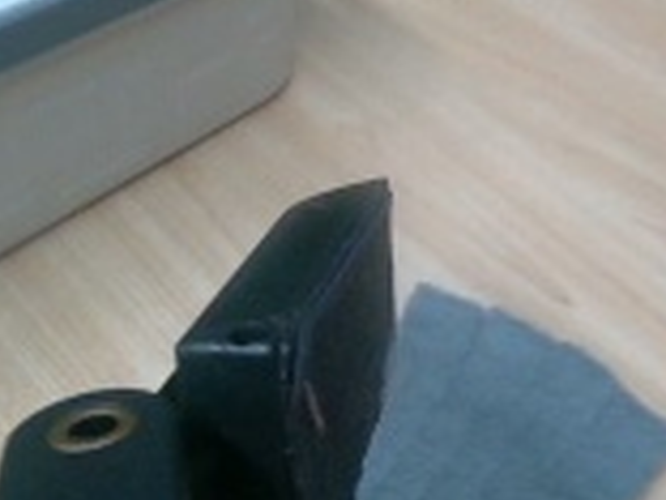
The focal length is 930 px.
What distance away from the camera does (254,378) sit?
0.070 m

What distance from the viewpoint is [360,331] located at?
87 millimetres

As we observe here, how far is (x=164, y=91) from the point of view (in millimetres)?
317

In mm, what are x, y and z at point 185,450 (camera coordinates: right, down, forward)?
(-10, 14, 69)

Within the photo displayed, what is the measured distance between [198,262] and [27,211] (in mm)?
52

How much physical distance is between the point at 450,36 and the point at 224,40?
0.369 feet

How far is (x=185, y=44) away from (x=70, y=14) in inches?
1.89

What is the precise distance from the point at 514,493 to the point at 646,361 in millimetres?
70

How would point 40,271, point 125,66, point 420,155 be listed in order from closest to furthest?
point 125,66 → point 40,271 → point 420,155

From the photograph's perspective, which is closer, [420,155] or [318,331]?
[318,331]

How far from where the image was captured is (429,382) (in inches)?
10.95

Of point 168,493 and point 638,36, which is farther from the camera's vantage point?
point 638,36

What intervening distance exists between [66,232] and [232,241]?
0.171 feet

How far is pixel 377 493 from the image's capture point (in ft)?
0.838

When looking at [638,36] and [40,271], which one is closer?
[40,271]

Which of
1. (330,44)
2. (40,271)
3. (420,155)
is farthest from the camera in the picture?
(330,44)

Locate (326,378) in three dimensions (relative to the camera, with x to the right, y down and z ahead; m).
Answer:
(0.000, 0.010, 0.077)

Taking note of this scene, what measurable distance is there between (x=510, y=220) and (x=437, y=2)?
4.98 inches

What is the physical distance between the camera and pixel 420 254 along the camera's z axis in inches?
12.54

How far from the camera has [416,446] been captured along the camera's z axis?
0.865 feet

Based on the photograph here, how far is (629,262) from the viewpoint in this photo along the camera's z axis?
0.315 metres

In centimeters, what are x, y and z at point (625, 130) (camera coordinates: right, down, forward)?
(11.6, -4.8, 35.5)

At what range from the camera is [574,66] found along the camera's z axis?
0.379m
